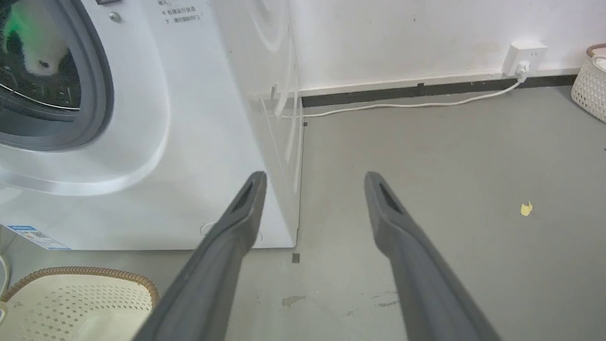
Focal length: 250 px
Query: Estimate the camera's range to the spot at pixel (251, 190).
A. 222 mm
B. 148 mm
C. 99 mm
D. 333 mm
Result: C. 99 mm
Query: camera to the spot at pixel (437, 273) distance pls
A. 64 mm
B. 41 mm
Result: A. 64 mm
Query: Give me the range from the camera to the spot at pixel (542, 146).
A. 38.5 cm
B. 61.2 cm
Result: B. 61.2 cm
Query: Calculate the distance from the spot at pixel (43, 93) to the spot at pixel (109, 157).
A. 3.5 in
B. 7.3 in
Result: B. 7.3 in
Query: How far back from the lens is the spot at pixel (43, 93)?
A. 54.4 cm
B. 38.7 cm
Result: B. 38.7 cm
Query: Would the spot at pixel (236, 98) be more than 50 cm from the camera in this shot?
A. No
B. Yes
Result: A. No
